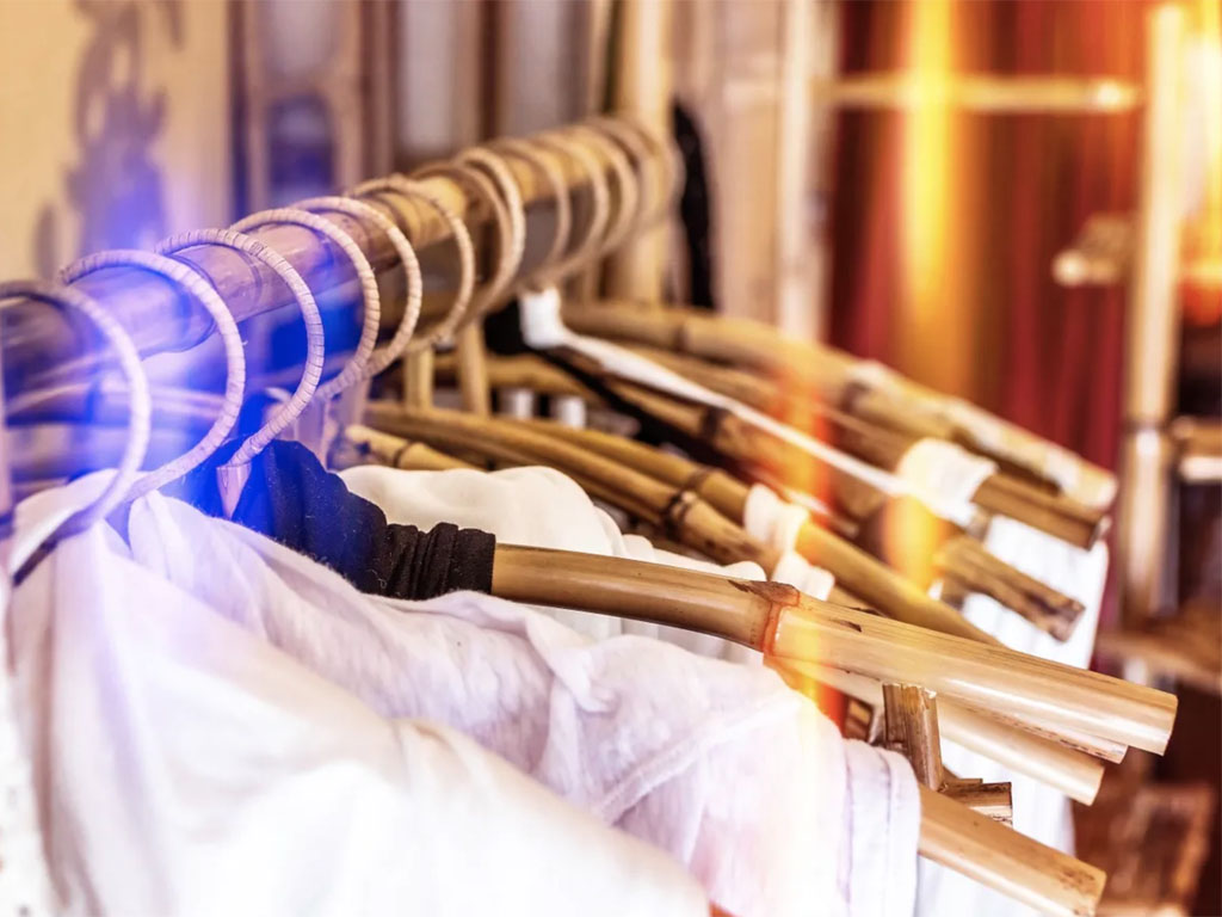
From the viewpoint of this photo, the black garment at (344, 525) is 58.3 cm away.
From the viewpoint of this photo, the white garment at (538, 527) is 61.9 cm away.
From the viewpoint of this photo, pixel (240, 571) is 55.3 cm away.
From the viewpoint of this photo, pixel (905, 674) is 56.5 cm away.
From the viewpoint of this photo, pixel (584, 382) is 85.0 cm away.
From the viewpoint of this photo, pixel (331, 553) is 58.1 cm away.
A string stretched from the black garment at (344, 525) to pixel (905, 674) would measure 17.5 cm.
The Euclidean distance from the white garment at (538, 527) to pixel (240, 571) measures 10.8 cm.
